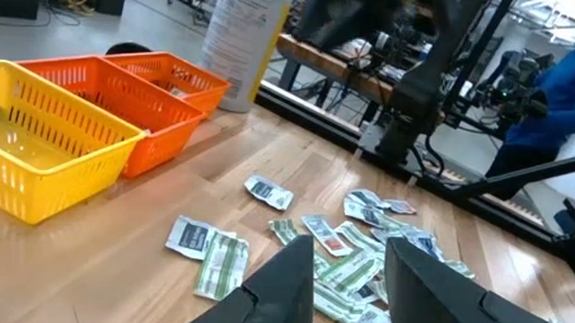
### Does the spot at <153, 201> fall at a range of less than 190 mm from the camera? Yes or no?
no

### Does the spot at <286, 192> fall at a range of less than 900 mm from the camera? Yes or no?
yes

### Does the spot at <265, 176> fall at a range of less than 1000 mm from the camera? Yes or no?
yes

